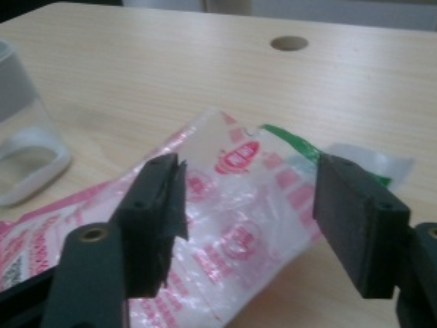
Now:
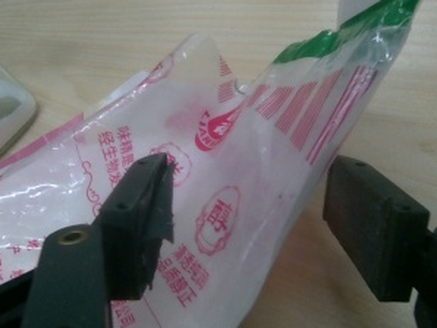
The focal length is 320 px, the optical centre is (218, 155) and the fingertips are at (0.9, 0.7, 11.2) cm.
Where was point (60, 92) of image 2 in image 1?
[89, 151]
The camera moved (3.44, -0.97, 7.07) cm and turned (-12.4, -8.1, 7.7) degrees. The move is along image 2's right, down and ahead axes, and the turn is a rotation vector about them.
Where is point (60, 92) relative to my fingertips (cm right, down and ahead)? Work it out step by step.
In image 1: (89, 151)
Lens distortion: small
Without the rotation = (89, 151) rotated by (12.4, 8.1, -7.7) degrees = (133, 97)
Shift in x = 133 - 60 = 73 px
Pixels from centre = 133 - 218 = -85 px
Depth = (focal length * move right - pixels from centre * move ahead) / shift = (320 * 3.44 - (-85) * 7.07) / 73 = (1100.8 - (-600.95)) / 73 = 1701.75 / 73 = 23.3 cm
Right of the camera = (x - centre x) * depth / focal length = (60 - 218) * 23.3 / 320 = -11.5 cm
Down from the camera = (y - centre y) * depth / focal length = (92 - 155) * 23.3 / 320 = -4.6 cm
From the fingertips = (right, down, depth) - fingertips = (-11.5, -4.6, 23.3) - (0.9, 0.7, 11.2) = (-12.4, -5.3, 12.1) cm
If I closed now, would that point be between the fingertips? no
